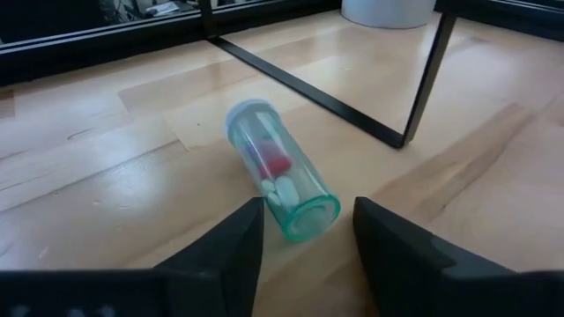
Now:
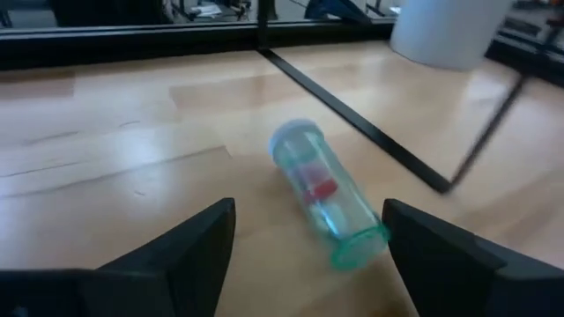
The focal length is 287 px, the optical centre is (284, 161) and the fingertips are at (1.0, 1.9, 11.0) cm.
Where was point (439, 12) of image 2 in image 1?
out of view
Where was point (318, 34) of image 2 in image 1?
[267, 14]
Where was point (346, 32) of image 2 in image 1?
[296, 7]
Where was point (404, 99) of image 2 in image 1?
[361, 65]
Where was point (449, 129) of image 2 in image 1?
[408, 88]
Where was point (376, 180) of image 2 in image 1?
[333, 149]
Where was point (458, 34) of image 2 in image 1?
out of view
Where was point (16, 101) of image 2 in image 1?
out of view
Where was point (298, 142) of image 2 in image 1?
[250, 123]
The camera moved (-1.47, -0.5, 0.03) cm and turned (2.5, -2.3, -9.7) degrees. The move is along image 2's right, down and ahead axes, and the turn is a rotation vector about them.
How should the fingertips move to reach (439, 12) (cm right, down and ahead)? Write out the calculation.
In image 1: out of view, so can't triangulate
Depth by eye ≈ 25.0 cm
Right of the camera ≈ 13.7 cm
Down from the camera ≈ -13.2 cm
From the fingertips = (right, down, depth) - fingertips = (13.7, -13.2, 25.0) - (1.0, 1.9, 11.0) = (12.7, -15.1, 14.0) cm
If I closed now, would that point be between the fingertips? no
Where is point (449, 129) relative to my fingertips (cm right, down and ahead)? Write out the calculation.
In image 1: (408, 88)
Lens distortion: small, but there's too little parallax to triangulate reliably
Depth by eye ≈ 18.4 cm
Right of the camera = (x - centre x) × depth / focal length = (449 - 284) × 18.4 / 287 = 10.6 cm
Down from the camera = (y - centre y) × depth / focal length = (129 - 161) × 18.4 / 287 = -2.1 cm
From the fingertips = (right, down, depth) - fingertips = (10.6, -2.1, 18.4) - (1.0, 1.9, 11.0) = (9.6, -4.0, 7.4) cm
If I closed now, would that point be between the fingertips? no
